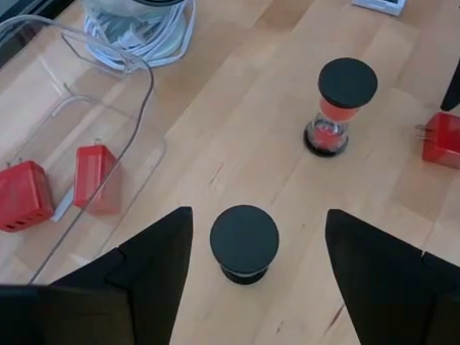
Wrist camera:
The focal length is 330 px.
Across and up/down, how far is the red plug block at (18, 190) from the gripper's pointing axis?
20.9 centimetres to the left; 7.4 centimetres down.
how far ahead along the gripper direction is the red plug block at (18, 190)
~18.6 centimetres.
